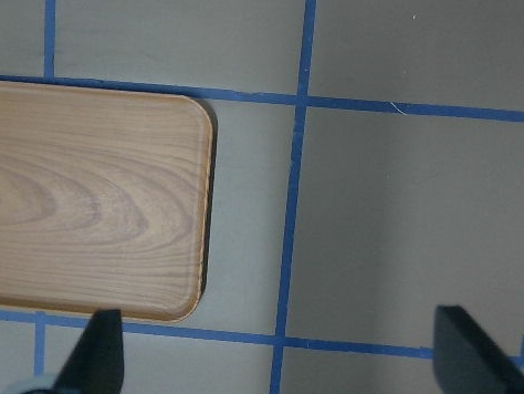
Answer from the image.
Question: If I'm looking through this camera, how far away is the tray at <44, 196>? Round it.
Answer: It's 50 cm away.

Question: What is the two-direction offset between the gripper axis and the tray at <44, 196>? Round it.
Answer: Go 20 cm left and 4 cm down.

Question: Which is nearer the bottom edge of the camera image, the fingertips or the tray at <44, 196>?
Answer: The fingertips are nearer the bottom of the camera image than the tray at <44, 196>.

